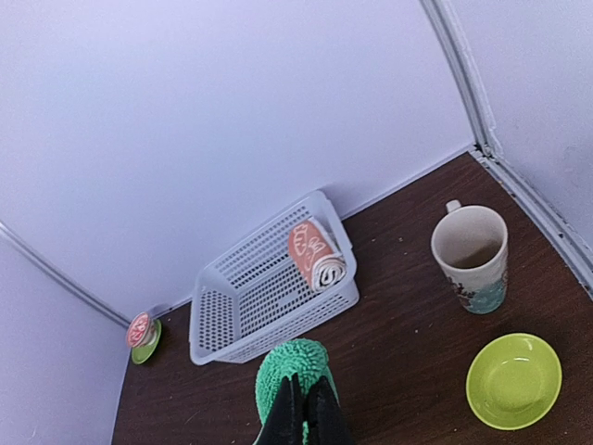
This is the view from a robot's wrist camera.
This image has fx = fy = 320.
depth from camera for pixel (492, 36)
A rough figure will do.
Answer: approx. 0.35 meters
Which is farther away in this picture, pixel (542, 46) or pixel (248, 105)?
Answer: pixel (248, 105)
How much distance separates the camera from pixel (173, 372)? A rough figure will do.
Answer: approx. 0.67 meters
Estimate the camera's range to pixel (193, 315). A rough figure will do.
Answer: approx. 0.59 meters
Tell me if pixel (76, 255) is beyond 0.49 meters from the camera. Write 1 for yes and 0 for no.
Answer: 1
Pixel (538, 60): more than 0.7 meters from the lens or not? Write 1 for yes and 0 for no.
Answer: 0
